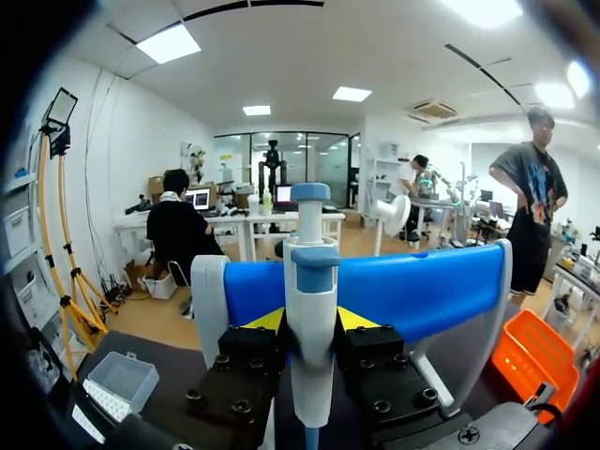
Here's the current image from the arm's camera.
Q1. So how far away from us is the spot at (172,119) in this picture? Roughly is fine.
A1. 2.5 meters

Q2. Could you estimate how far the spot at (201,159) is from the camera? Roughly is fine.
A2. 4.1 meters

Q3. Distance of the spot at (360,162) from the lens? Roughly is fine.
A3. 4.6 meters

